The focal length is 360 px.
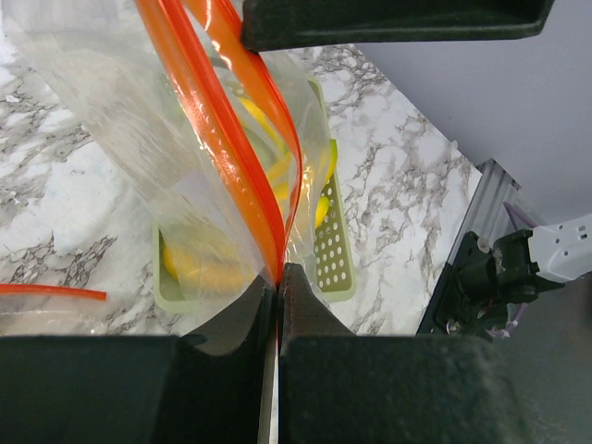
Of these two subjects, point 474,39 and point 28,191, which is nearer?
point 474,39

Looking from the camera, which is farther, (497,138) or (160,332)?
(497,138)

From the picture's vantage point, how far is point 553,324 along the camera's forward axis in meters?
0.656

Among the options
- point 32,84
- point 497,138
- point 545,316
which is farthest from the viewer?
point 497,138

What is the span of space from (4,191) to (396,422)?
0.442 m

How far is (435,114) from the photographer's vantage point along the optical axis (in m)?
0.737

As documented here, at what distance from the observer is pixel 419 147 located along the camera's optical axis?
2.179 feet

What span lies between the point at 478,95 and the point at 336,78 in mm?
274

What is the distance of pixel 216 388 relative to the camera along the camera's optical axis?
46 millimetres

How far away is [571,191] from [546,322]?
262 millimetres

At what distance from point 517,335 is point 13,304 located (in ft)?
2.277

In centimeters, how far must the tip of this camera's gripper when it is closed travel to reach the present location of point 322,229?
30.5

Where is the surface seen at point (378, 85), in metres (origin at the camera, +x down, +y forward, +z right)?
(-0.263, 0.673, 0.148)

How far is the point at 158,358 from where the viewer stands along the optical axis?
0.105 ft

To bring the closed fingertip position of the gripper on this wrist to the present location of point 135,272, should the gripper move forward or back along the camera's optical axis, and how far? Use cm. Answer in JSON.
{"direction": "forward", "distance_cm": 23.0}

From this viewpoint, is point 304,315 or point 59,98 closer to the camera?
point 304,315

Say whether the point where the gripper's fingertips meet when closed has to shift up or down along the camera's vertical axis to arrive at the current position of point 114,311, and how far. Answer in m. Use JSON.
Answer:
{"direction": "down", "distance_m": 0.065}

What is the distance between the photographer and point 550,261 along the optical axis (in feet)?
1.430

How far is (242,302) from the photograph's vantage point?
0.100 m

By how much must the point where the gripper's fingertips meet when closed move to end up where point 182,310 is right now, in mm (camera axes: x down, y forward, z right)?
(53, 162, -93)

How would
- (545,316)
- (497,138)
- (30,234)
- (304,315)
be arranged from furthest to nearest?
(497,138) > (545,316) > (30,234) > (304,315)

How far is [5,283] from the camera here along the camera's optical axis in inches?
12.88

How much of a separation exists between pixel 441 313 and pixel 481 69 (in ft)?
1.425

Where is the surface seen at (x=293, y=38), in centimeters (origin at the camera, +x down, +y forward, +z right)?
(-5.1, 9.7, -0.2)

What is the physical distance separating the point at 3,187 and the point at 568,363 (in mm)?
869

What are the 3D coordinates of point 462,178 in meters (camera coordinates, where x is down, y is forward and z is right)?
(-0.092, 0.690, 0.311)

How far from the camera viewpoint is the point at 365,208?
0.554 meters
